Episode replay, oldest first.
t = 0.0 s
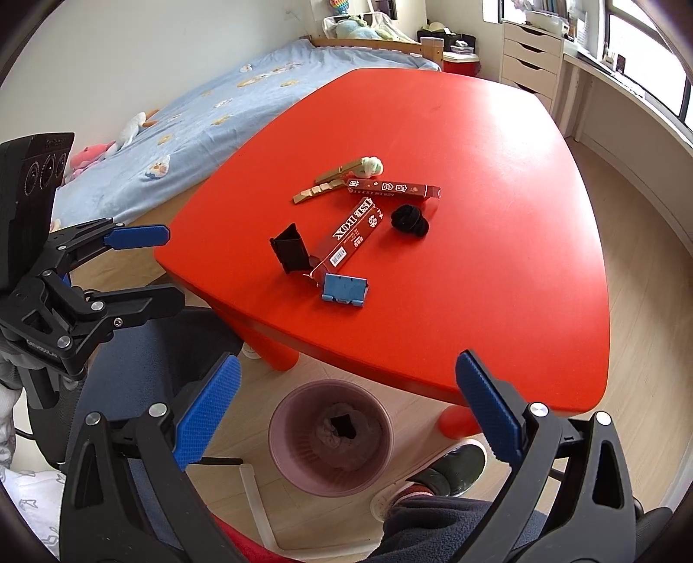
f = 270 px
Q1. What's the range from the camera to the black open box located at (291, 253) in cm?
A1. ~20.6 cm

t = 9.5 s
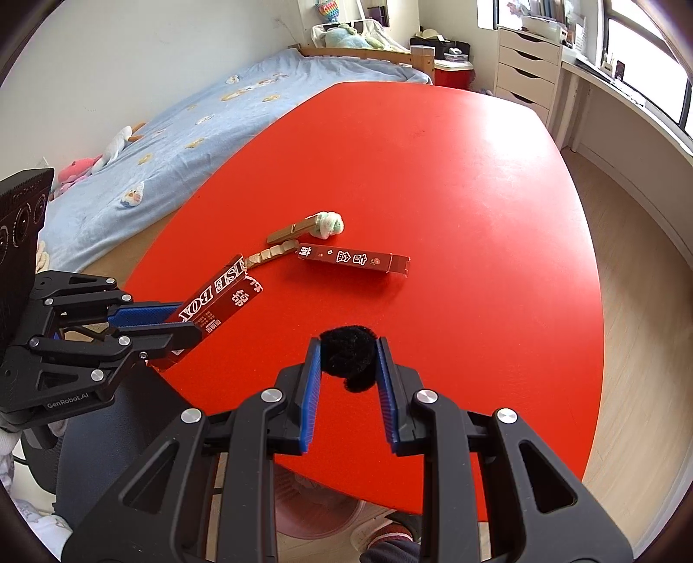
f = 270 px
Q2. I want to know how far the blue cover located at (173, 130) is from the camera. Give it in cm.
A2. ~83.6 cm

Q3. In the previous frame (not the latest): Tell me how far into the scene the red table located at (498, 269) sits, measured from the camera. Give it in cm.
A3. ~19.7 cm

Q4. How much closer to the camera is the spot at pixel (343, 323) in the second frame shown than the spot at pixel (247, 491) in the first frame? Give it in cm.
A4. 27.1 cm

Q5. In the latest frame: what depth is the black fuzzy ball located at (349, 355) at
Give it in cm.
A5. ~11.3 cm

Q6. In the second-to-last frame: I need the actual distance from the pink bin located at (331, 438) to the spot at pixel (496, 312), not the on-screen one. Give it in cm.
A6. ~49.8 cm

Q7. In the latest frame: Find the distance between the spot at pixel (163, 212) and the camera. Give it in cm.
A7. ~54.7 cm

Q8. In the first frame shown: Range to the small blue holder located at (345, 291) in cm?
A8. ~19.7 cm

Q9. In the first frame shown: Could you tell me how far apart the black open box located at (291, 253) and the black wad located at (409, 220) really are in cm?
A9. ~10.2 cm

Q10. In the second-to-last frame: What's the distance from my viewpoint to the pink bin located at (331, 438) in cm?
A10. ~52.4 cm

